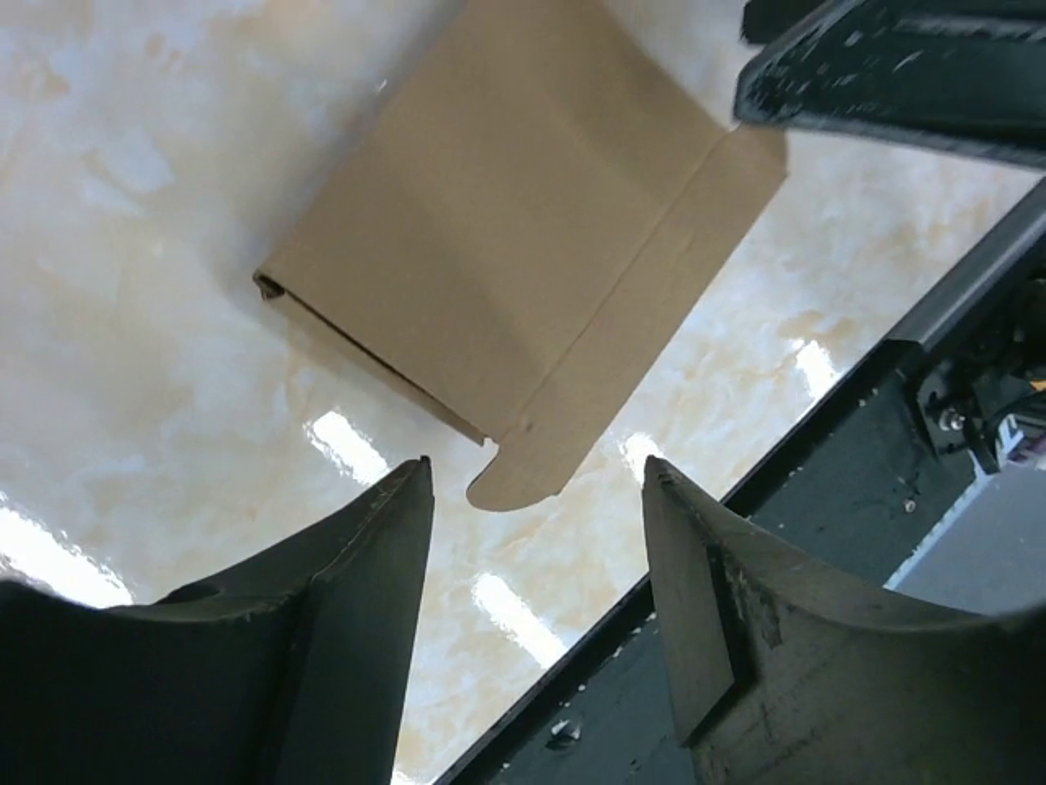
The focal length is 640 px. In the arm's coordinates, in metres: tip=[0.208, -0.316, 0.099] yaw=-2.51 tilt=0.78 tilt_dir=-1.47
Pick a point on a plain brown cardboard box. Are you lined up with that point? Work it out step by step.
Plain brown cardboard box: pixel (540, 208)
Spot straight below the gripper: (462, 423)
Error right in the image ≈ 0.029 m
Error up in the image ≈ 0.065 m
Image right, in the arm's axes = (cos(yaw), sin(yaw)) = (cos(-2.51), sin(-2.51)) = (-0.807, -0.590)
Image up, in the arm's axes = (-sin(yaw), cos(yaw)) = (0.590, -0.807)
Move = error right × image right + error up × image up = 0.029 × (-0.807, -0.590) + 0.065 × (0.590, -0.807) = (0.015, -0.070) m
Target = tip + move = (0.208, -0.316) + (0.015, -0.070) = (0.223, -0.386) m
Distance to move = √(0.015² + (-0.070)²) = 0.072 m
Lined up (within 0.02 m)? 0.072 ≥ 0.02, so no
